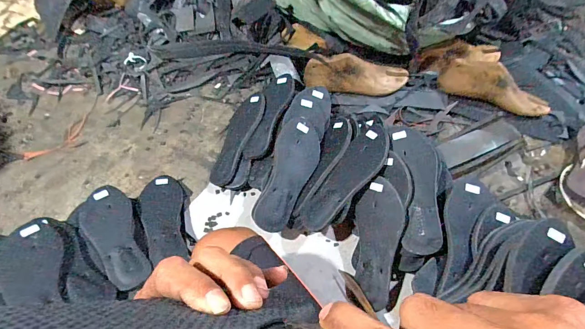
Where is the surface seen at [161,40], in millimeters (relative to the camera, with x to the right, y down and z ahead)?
(-369, -349, 903)

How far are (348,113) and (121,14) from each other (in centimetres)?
71.7

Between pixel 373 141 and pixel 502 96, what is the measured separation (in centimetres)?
36.8

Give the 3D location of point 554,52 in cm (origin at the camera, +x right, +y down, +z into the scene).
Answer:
(68.9, -29.5, 84.3)

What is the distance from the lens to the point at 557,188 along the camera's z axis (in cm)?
66.1

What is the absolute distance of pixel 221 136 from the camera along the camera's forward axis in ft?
2.554

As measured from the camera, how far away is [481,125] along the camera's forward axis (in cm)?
66.1

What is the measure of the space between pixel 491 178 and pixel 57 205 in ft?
3.161

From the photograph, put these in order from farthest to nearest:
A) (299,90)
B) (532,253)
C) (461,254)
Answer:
(299,90)
(461,254)
(532,253)

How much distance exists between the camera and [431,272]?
0.547 meters

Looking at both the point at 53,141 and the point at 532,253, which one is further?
the point at 53,141

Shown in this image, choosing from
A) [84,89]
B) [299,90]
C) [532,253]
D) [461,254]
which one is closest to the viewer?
[532,253]

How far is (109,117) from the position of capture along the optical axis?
2.736 feet

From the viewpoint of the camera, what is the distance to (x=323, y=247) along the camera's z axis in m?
0.647

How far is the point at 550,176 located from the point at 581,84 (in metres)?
0.304

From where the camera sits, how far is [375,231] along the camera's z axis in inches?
23.02

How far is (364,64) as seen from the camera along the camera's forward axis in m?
0.738

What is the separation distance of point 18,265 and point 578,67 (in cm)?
126.7

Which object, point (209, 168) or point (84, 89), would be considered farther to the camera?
point (84, 89)

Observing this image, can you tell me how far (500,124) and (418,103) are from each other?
0.576ft

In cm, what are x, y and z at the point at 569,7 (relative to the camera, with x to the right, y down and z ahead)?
(82.2, -46.4, 95.2)

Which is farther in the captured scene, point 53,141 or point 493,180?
point 53,141

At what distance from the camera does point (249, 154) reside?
719 mm
